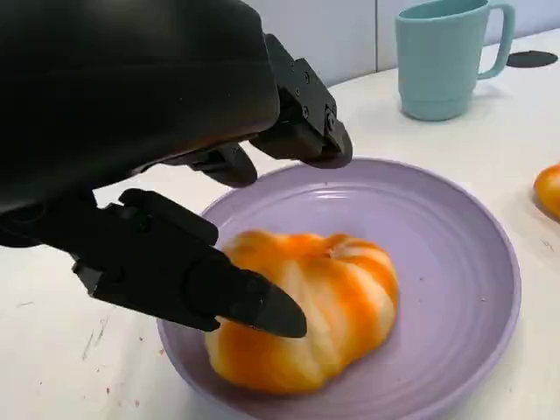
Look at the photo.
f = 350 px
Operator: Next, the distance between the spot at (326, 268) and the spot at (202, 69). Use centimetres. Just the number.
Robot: 12.0
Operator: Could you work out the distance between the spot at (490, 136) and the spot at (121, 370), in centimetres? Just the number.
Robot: 35.3
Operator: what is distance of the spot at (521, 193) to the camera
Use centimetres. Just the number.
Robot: 25.4
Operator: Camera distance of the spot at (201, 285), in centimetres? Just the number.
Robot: 9.9
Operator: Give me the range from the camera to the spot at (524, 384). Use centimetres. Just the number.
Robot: 15.6
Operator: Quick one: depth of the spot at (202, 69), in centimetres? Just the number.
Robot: 6.9
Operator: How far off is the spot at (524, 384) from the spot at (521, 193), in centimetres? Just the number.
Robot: 15.0
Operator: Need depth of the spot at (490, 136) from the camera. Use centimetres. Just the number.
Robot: 32.1
